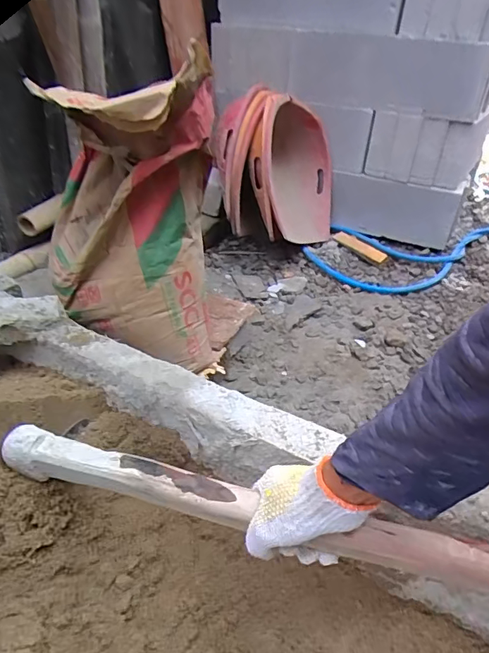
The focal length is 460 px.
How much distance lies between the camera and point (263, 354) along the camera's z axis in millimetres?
1083

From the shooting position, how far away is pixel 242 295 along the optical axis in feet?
4.17

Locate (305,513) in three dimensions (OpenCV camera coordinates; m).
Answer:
(0.053, 0.161, 0.397)

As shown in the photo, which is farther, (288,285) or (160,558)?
(288,285)

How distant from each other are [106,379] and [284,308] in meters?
0.66

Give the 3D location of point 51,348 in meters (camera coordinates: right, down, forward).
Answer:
(-0.286, 0.032, 0.680)

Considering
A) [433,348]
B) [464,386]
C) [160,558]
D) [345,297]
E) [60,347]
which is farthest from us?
[345,297]

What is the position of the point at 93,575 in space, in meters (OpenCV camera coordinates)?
(-0.181, 0.297, 0.549)

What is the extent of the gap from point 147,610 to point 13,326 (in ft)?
1.38

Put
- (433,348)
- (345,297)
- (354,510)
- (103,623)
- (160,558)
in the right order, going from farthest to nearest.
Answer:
(345,297) → (433,348) → (160,558) → (103,623) → (354,510)

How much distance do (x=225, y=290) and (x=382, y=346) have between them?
45.2 centimetres

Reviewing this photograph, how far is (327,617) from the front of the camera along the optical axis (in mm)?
585

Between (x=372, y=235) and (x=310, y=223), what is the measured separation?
274 millimetres

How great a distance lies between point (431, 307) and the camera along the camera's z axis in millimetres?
1269

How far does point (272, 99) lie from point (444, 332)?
30.63 inches

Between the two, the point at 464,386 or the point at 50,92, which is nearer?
the point at 464,386

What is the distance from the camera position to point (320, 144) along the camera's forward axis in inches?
57.70

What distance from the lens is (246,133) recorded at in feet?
4.04

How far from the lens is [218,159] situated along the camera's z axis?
4.410 ft

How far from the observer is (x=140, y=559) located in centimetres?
58.7

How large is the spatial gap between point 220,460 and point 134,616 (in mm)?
203

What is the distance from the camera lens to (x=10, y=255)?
1248 mm

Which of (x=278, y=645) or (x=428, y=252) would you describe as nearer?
(x=278, y=645)
